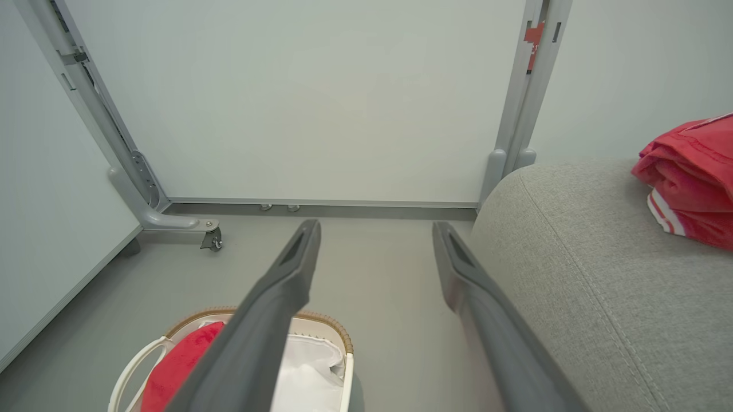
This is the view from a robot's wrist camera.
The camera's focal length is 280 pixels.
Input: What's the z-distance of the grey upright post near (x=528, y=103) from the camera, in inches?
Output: Looks like 25.5 inches.
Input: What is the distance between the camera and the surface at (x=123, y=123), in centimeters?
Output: Roughly 78.4 centimeters.
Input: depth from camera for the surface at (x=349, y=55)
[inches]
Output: 24.5 inches or so.
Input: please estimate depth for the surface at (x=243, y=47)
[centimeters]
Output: About 63.2 centimeters from the camera.
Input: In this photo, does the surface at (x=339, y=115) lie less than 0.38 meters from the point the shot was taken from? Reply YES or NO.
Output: NO
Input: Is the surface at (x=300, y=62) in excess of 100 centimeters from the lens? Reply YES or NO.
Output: NO
